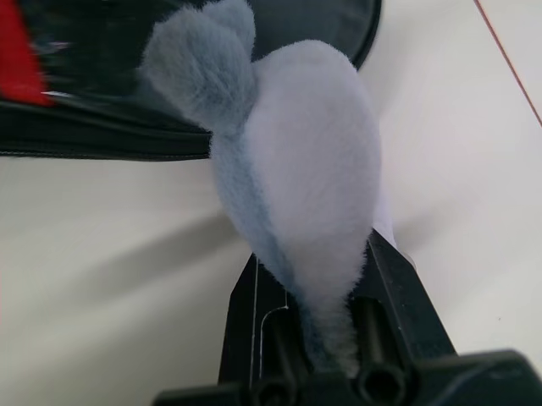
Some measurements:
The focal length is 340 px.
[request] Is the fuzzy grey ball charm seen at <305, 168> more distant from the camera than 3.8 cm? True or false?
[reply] True
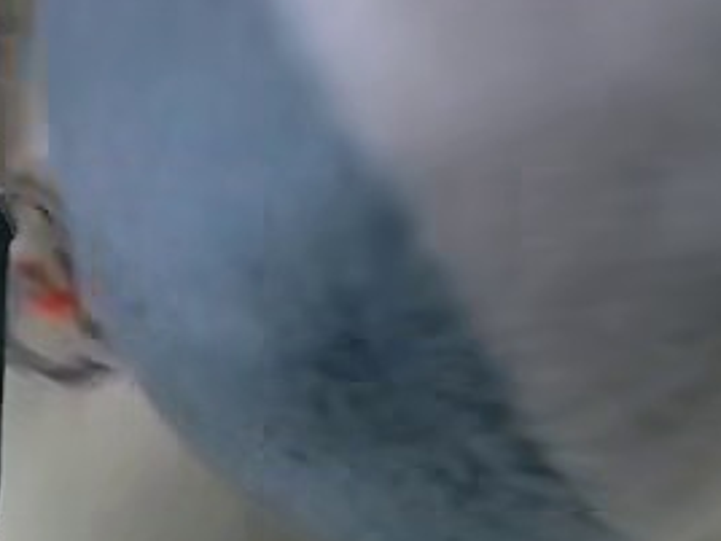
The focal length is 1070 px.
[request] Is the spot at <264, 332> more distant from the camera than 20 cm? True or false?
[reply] False
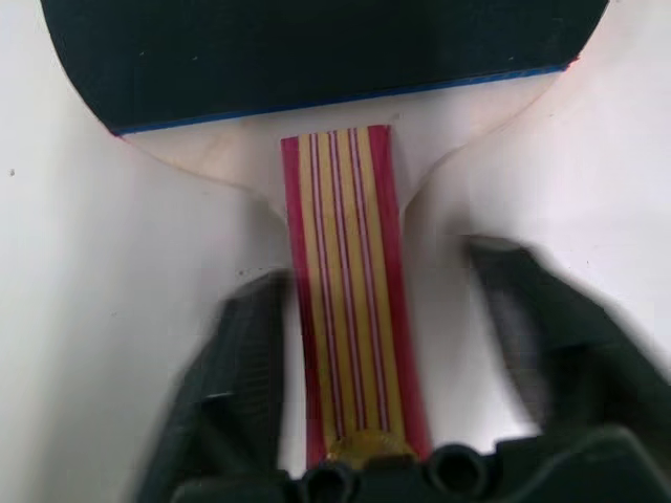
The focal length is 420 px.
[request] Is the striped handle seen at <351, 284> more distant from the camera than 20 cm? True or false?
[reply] False
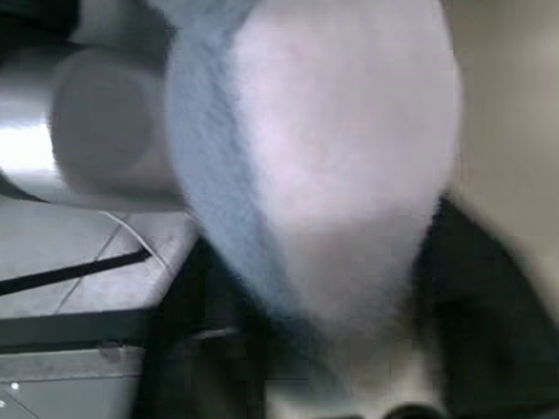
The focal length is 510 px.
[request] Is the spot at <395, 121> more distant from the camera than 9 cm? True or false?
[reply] False
